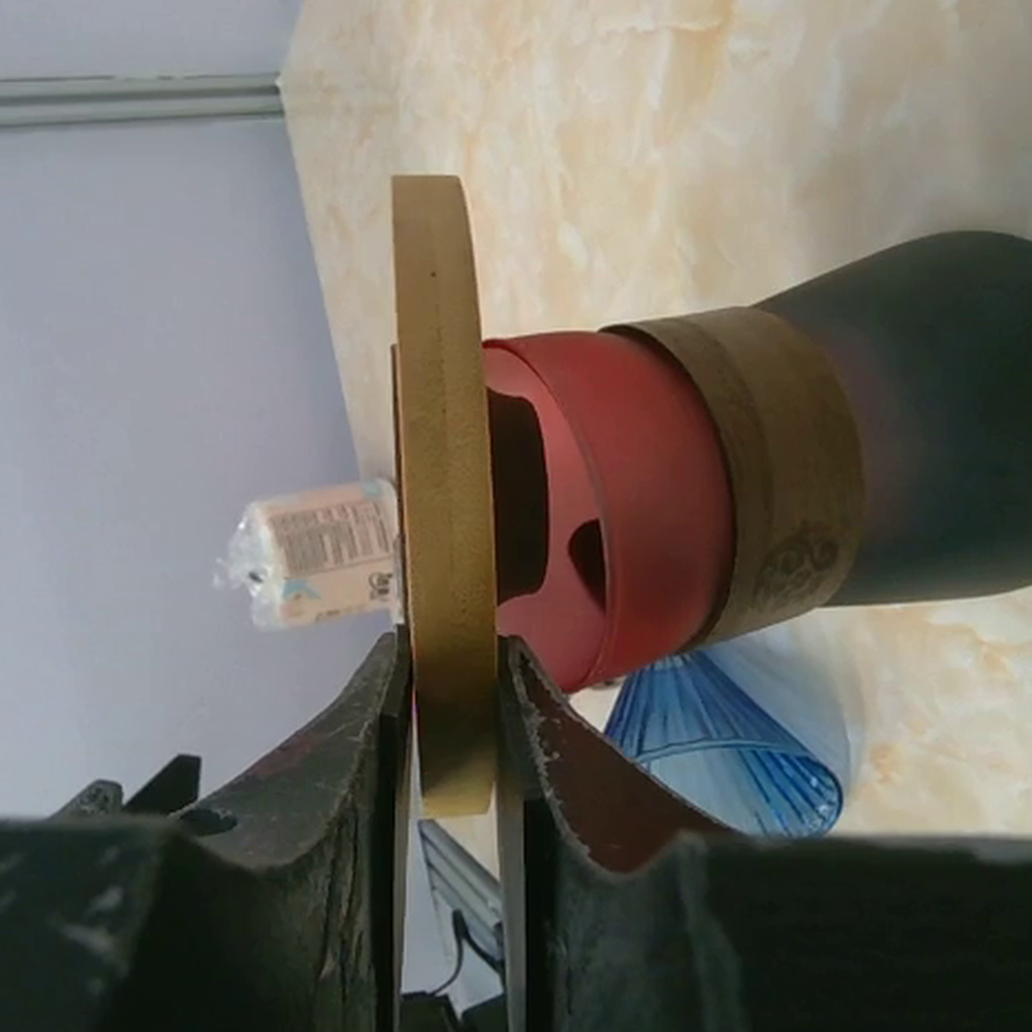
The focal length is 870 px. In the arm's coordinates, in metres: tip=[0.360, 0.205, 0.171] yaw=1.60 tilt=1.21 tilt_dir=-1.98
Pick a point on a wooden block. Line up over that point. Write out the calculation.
Wooden block: at (456, 660)
Spot straight below the gripper: (615, 615)
Offset right in the picture ≈ 0.022 m, after correcting for the viewing angle (in raw pixels, the point is left of the landing spot)
Offset up in the picture ≈ 0.014 m, after correcting for the viewing angle (in raw pixels, the point is below the landing spot)
Picture right, in the arm's axes = (cos(yaw), sin(yaw)) = (cos(1.60), sin(1.60)) = (-0.029, 1.000)
Picture up, in the arm's axes = (-sin(yaw), cos(yaw)) = (-1.000, -0.029)
Move = offset right × picture right + offset up × picture up = 0.022 × (-0.029, 1.000) + 0.014 × (-1.000, -0.029) = (-0.015, 0.022) m
Goal = tip + move = (0.360, 0.205) + (-0.015, 0.022) = (0.345, 0.227) m
Distance to move = √((-0.015)² + 0.022²) = 0.027 m
Lined up already (within 0.02 m)? 0.027 ≥ 0.02, so no
